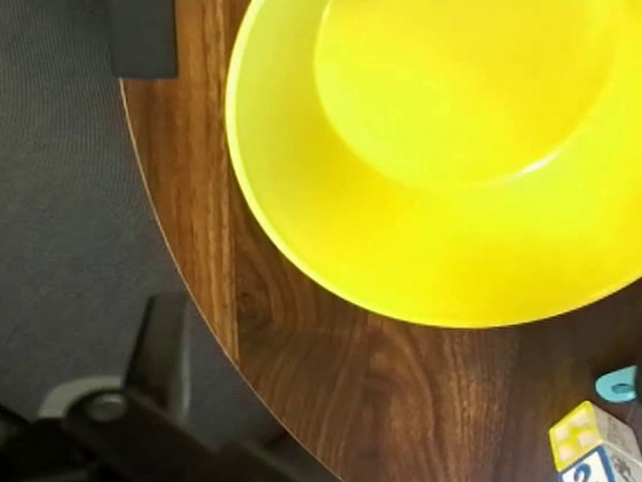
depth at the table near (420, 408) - 17.7 in
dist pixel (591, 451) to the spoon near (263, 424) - no spoon visible
